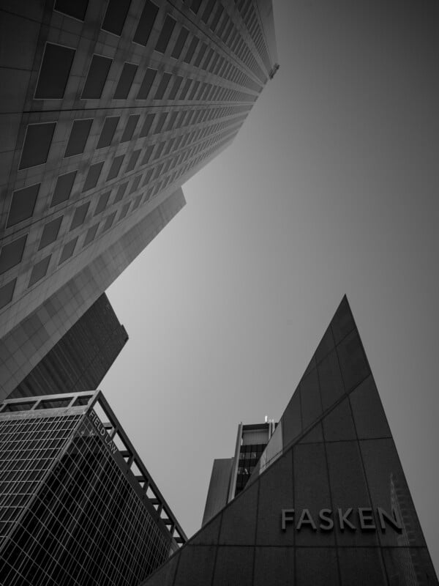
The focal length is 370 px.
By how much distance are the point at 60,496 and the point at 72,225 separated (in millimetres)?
60168

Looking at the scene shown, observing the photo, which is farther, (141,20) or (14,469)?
(14,469)

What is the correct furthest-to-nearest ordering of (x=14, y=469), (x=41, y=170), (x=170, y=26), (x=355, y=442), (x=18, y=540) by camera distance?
(x=14, y=469)
(x=18, y=540)
(x=170, y=26)
(x=41, y=170)
(x=355, y=442)

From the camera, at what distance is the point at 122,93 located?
24.3 metres

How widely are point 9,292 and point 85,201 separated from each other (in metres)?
8.69

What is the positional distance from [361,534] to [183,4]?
32345 mm

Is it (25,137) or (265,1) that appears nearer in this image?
(25,137)

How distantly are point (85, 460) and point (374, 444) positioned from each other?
7532 centimetres

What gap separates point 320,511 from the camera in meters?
13.5

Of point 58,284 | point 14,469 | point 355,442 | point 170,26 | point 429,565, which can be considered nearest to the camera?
point 429,565

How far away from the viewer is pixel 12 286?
24.3m

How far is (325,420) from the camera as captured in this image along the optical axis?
56.3ft

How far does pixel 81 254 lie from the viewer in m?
35.0

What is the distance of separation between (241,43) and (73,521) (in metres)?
84.7

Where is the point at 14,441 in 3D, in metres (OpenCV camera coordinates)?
(-43.65, 31.62, 79.81)

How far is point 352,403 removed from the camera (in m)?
17.3

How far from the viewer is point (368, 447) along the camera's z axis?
15.1 m

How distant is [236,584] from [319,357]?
44.1ft

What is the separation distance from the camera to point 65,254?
101ft

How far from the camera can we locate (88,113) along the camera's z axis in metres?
21.6

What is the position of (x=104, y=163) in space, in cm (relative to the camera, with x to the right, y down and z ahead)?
(-846, -948, 2745)

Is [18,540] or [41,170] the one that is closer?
[41,170]

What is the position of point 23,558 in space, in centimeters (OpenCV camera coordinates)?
(-3031, 4107, 5791)
